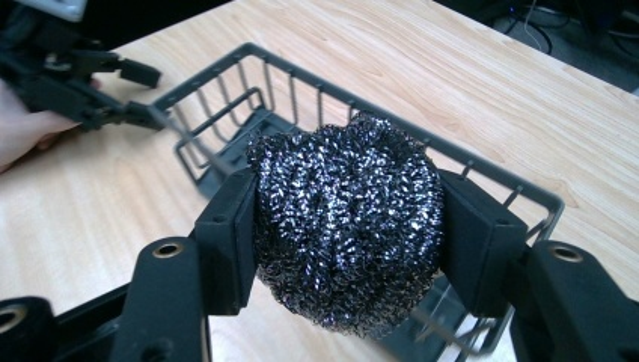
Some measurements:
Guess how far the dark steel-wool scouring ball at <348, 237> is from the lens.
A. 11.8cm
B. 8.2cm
B
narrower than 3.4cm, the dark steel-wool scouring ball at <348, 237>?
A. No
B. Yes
A
